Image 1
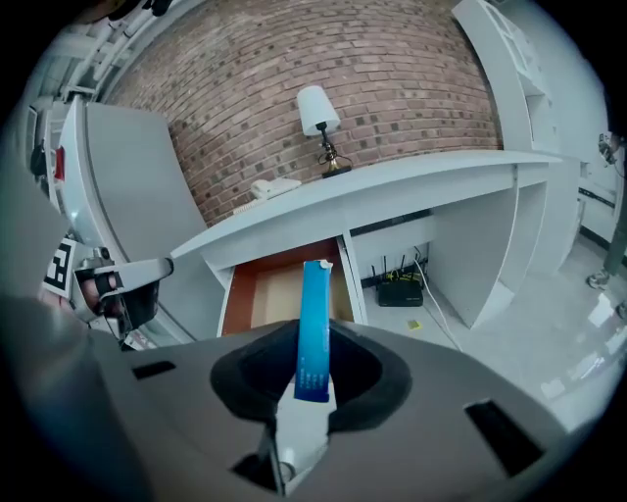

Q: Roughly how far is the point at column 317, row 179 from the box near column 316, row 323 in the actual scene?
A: 73 cm
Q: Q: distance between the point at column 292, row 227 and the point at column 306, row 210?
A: 4 cm
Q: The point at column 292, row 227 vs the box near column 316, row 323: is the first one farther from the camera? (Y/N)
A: Y
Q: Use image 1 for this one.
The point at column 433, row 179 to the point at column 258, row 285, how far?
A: 50 cm
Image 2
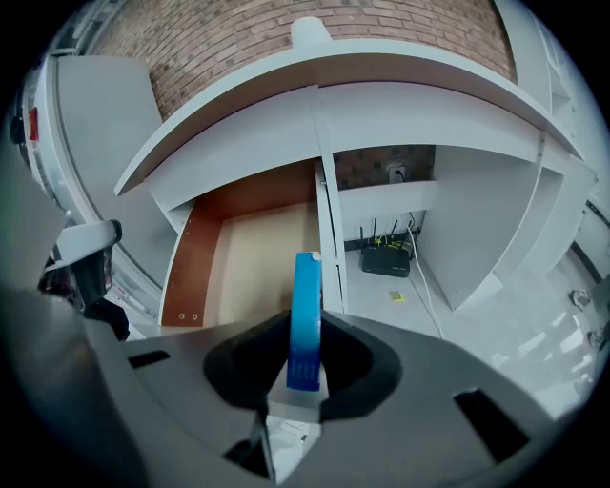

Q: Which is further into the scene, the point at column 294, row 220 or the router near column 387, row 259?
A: The router near column 387, row 259
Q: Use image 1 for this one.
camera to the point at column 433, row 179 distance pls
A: 21 cm
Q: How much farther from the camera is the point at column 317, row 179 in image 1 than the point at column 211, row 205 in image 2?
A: 40 cm
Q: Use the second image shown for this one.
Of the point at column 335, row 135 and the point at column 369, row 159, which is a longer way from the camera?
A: The point at column 369, row 159
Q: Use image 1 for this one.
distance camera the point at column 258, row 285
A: 43 cm
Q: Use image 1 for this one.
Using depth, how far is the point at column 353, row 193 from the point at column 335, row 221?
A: 6 cm
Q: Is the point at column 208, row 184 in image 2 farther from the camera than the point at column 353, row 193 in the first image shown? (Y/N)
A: N
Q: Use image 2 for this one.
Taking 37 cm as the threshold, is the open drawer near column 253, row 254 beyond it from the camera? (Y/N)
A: N
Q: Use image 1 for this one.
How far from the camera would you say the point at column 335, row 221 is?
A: 25 cm
